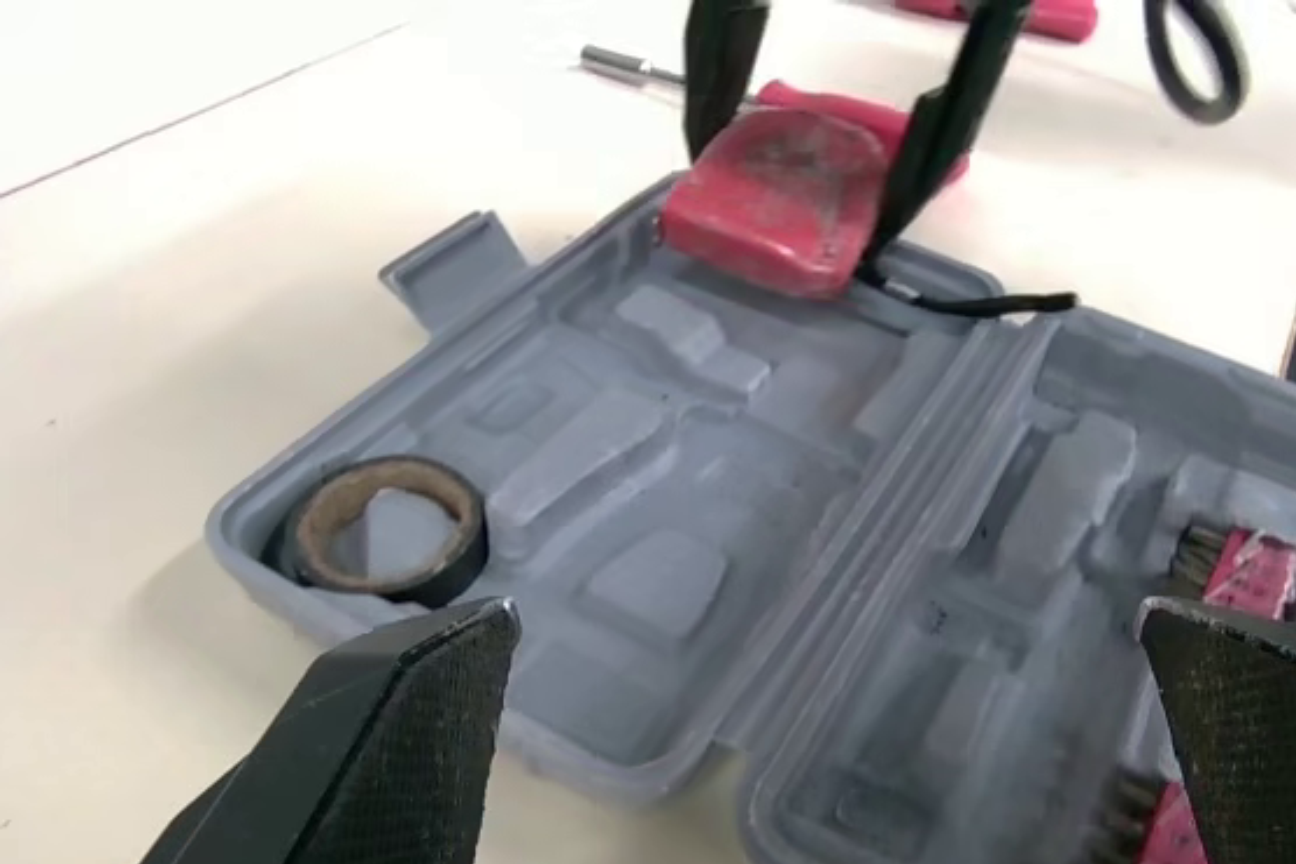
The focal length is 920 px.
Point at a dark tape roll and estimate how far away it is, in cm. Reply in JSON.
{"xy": [339, 499], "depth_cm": 21.1}
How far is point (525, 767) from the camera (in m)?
0.180
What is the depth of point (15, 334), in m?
0.251
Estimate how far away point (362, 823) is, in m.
0.065
